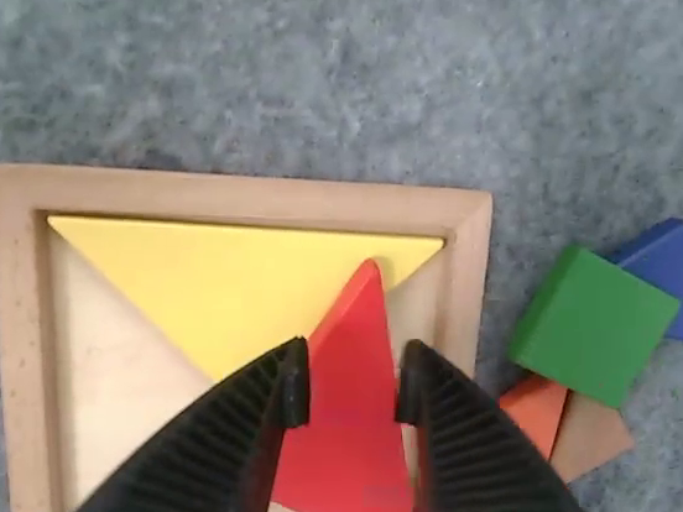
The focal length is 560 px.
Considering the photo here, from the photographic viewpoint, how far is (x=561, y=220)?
16.4cm

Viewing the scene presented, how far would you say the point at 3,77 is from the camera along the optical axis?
13.2cm

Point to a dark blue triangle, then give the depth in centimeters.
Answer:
[676,276], 16.5 centimeters

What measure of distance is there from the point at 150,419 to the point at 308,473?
0.05 meters

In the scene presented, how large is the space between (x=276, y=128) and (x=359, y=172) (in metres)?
0.02

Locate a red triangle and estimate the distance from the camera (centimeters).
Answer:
(354, 469), 14.9 centimeters

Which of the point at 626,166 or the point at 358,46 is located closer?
the point at 358,46

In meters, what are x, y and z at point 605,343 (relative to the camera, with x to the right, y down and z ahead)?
(0.072, 0.024, 0.155)

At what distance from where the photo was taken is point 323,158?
0.15m

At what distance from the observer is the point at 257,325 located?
0.15 meters

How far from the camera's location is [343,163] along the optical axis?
0.487 feet

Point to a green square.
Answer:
[592, 323]

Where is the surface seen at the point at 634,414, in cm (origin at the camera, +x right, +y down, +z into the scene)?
(9.4, 5.1, 18.2)

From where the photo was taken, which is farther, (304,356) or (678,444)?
(678,444)

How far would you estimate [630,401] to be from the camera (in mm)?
181

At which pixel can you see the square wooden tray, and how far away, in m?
[244,194], 0.139 m

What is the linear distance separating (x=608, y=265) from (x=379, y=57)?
0.08 metres

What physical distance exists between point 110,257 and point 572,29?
0.439ft

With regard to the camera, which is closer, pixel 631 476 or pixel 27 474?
pixel 27 474

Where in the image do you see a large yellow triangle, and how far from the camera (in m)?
[231,276], 0.141 m

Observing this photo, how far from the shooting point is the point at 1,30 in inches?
5.12

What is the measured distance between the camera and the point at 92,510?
7.7 cm
